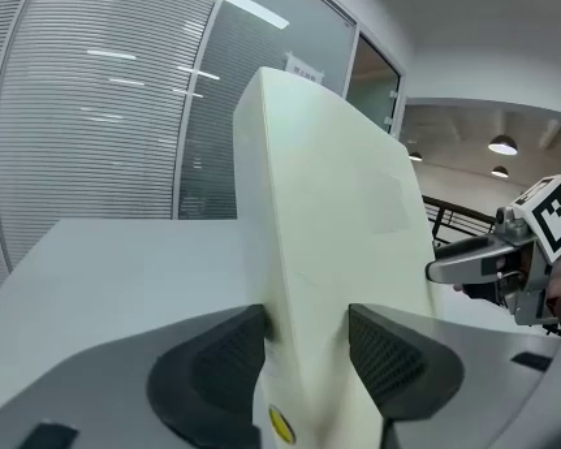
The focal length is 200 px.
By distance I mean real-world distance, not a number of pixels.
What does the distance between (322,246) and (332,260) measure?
0.035ft

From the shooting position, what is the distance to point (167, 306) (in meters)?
0.30

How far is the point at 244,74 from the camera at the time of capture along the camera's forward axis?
0.97 m

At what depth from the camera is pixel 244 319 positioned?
8.4cm

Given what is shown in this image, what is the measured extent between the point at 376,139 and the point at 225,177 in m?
1.12

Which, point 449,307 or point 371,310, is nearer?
point 371,310

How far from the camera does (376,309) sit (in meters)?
0.08

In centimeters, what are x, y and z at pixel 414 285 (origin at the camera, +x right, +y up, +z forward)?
(11.2, -5.5, 14.1)

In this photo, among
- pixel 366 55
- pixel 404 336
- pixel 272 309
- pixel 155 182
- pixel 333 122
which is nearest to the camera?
pixel 404 336

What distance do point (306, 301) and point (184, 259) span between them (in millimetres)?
416

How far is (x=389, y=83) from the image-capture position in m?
1.68

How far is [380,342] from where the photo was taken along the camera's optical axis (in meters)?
0.07

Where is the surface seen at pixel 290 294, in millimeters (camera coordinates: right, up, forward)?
(5, -35, 95)

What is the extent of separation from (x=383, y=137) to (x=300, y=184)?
0.11m

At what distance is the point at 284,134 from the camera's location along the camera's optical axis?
0.346 ft

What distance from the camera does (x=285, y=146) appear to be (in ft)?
0.34

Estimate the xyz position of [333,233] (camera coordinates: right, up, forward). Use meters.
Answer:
(0.030, -0.005, 0.109)

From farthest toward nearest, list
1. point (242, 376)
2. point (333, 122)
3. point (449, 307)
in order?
1. point (449, 307)
2. point (333, 122)
3. point (242, 376)

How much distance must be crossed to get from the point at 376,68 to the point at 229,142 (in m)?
1.77

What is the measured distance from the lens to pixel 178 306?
303mm

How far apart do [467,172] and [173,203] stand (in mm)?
5542

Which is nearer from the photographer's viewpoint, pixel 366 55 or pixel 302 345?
pixel 302 345
